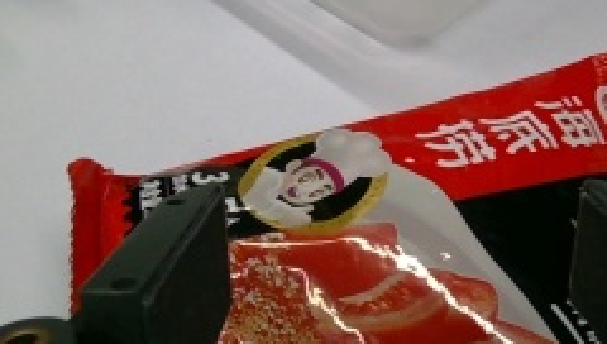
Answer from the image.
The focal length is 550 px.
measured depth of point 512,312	0.119 m.
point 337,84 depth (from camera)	0.221 m.
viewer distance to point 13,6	0.267 m.
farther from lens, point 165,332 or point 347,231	Point 347,231.
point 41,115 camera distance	0.222 m.
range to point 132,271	0.069 m.
